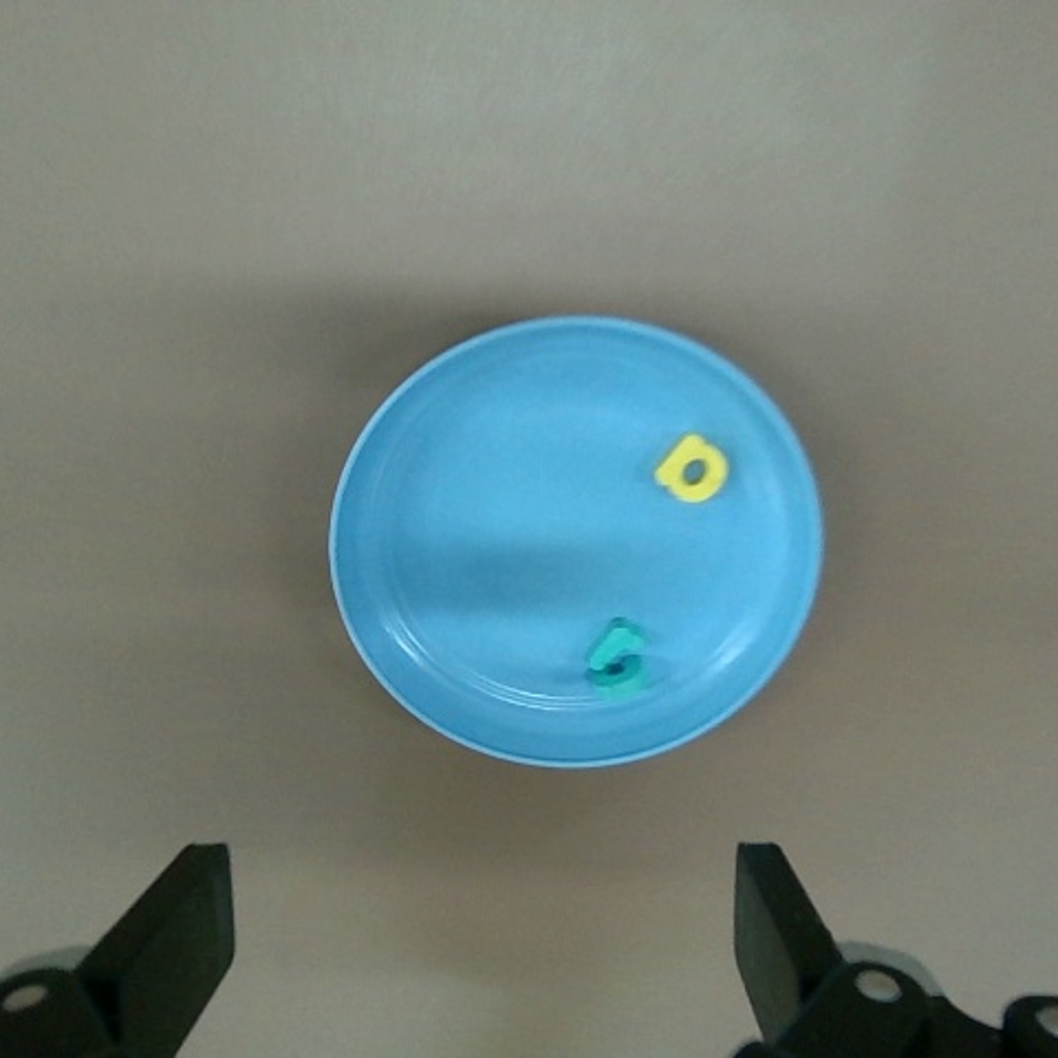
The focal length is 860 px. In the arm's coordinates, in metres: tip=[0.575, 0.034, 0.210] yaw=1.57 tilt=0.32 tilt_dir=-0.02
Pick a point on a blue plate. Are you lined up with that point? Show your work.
Blue plate: at (492, 532)
Going straight down, the gripper lands at: (516, 490)
Error right in the picture: about -0.010 m
Error up in the picture: about -0.018 m
Picture right, in the arm's axes = (cos(yaw), sin(yaw)) = (cos(1.57), sin(1.57)) = (0.001, 1.000)
Picture up, in the arm's axes = (-sin(yaw), cos(yaw)) = (-1.000, 0.001)
Move = error right * picture right + error up * picture up = -0.010 * (0.001, 1.000) + (-0.018) * (-1.000, 0.001) = (0.018, -0.010) m
Goal = tip + move = (0.575, 0.034) + (0.018, -0.010) = (0.593, 0.024) m
Length of the move = sqrt(0.018^2 + (-0.010)^2) = 0.021 m
Lined up (within 0.02 m)? 0.021 >= 0.02, so no
